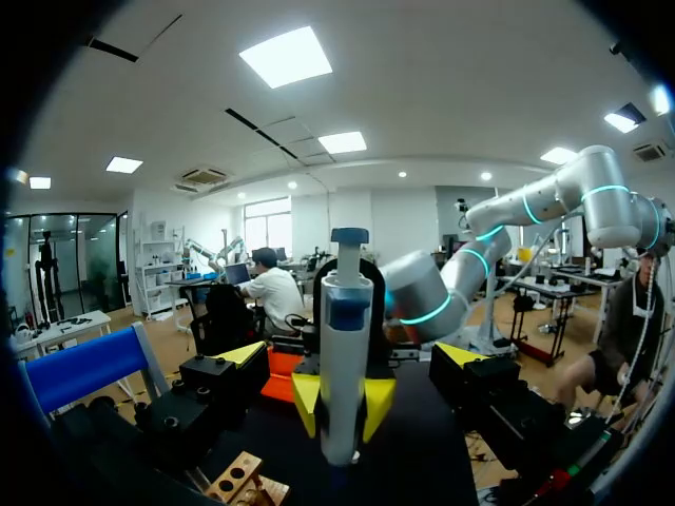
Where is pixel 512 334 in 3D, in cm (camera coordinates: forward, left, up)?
(188.4, -179.2, -77.7)

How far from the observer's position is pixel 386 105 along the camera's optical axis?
198.0 centimetres

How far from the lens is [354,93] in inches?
68.58

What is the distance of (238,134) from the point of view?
2.240m

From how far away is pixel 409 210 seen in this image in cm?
514.2

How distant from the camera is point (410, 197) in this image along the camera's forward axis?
5.111 metres

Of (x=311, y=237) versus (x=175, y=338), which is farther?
(x=311, y=237)

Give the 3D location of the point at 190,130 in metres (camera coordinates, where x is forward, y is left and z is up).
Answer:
(1.773, 1.844, 1.563)

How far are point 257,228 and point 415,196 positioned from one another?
4.188 metres

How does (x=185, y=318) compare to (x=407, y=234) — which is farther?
(x=407, y=234)

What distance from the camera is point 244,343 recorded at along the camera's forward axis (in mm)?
1318

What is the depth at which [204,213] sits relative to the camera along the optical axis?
15.549ft

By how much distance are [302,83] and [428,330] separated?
2183 millimetres

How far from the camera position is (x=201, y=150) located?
7.741 ft

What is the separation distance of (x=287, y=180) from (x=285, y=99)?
8.380 ft

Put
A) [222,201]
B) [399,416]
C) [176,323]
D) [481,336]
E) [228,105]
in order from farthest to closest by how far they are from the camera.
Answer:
[222,201]
[176,323]
[481,336]
[228,105]
[399,416]

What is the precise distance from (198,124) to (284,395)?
2.750 meters

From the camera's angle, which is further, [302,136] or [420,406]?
[302,136]

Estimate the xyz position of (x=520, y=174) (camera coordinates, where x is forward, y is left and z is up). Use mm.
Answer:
(3334, -3550, 1846)

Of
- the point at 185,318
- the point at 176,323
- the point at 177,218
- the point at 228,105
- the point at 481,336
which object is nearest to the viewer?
the point at 228,105

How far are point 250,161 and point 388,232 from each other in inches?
135.27

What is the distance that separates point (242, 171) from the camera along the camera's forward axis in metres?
3.556

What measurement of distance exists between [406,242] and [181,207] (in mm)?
5404
